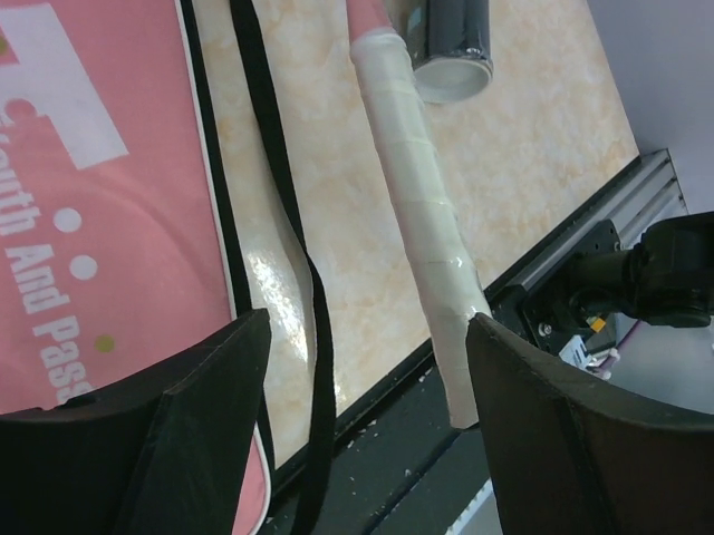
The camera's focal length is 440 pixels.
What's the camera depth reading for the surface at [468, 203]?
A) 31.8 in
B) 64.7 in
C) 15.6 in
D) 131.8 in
C

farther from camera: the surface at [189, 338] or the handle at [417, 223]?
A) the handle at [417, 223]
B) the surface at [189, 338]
B

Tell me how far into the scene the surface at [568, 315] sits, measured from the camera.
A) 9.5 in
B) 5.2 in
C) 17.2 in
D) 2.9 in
C

